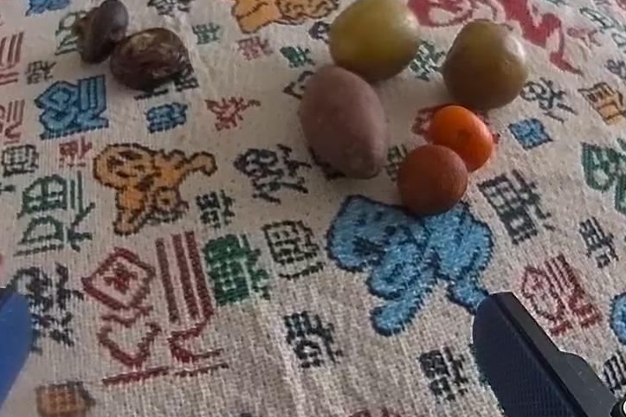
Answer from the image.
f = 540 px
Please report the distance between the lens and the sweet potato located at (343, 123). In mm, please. 231 millimeters.
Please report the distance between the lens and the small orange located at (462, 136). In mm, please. 231 millimeters.
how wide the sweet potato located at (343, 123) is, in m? 0.038 meters.
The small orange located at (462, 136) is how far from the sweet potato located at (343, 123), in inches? 2.2 inches.
